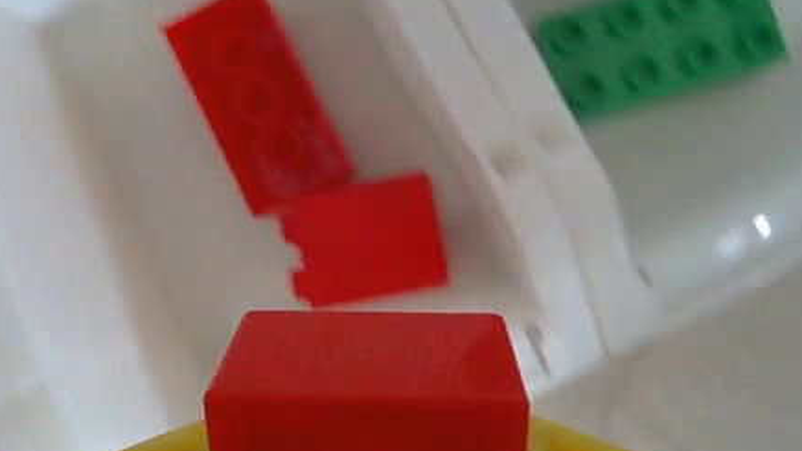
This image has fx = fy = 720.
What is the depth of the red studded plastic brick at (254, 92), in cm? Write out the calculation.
Physical span ≈ 6.2 cm
Edges: (210, 4), (304, 193)
Span in the image = sqrt((304 - 210)^2 + (193 - 4)^2) = 211 px
Depth = focal length * physical span / span in the image = 720 * 6.2 / 211 = 21.2 cm
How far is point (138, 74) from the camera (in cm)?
23.7
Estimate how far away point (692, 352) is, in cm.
21.5
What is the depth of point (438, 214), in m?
0.223
